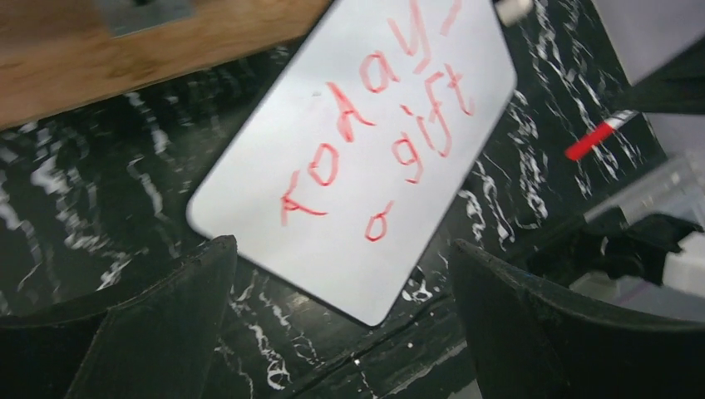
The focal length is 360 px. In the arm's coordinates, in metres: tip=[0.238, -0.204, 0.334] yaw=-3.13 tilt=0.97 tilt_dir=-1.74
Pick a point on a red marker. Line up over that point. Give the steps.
Red marker: pixel (594, 137)
Where the gripper would land: (292, 235)
Offset right in the image ~ 0.274 m
Offset up in the image ~ 0.092 m
Image right, in the arm's axes = (cos(yaw), sin(yaw)) = (cos(-3.13), sin(-3.13)) = (-1.000, -0.012)
Image up, in the arm's axes = (-sin(yaw), cos(yaw)) = (0.012, -1.000)
Move = offset right * image right + offset up * image up = 0.274 * (-1.000, -0.012) + 0.092 * (0.012, -1.000) = (-0.273, -0.095) m
New position = tip + move = (0.238, -0.204) + (-0.273, -0.095) = (-0.035, -0.299) m
Length of the move = sqrt((-0.273)**2 + (-0.095)**2) = 0.289 m
Lined up before moving (within 0.02 m)? 0.289 >= 0.02, so no
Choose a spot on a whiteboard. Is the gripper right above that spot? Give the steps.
Whiteboard: pixel (331, 183)
Where the gripper would land: (292, 235)
Offset right in the image ~ 0.037 m
Offset up in the image ~ 0.050 m
Image right, in the arm's axes = (cos(yaw), sin(yaw)) = (cos(-3.13), sin(-3.13)) = (-1.000, -0.012)
Image up, in the arm's axes = (-sin(yaw), cos(yaw)) = (0.012, -1.000)
Move = offset right * image right + offset up * image up = 0.037 * (-1.000, -0.012) + 0.050 * (0.012, -1.000) = (-0.036, -0.050) m
New position = tip + move = (0.238, -0.204) + (-0.036, -0.050) = (0.202, -0.254) m
Length of the move = sqrt((-0.036)**2 + (-0.050)**2) = 0.062 m
Lined up (within 0.02 m)? 0.062 >= 0.02, so no
